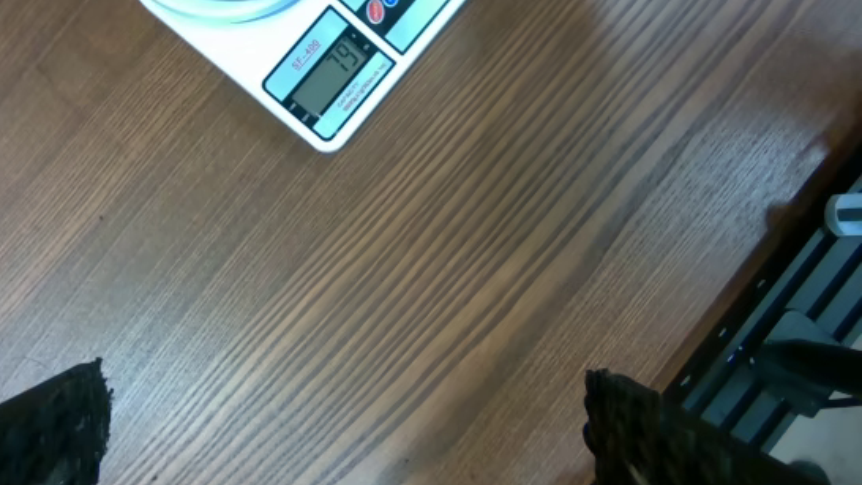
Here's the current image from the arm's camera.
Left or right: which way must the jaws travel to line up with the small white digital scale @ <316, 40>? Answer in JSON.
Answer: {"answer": "left"}
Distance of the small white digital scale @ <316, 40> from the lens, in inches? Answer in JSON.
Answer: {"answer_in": 12.5}
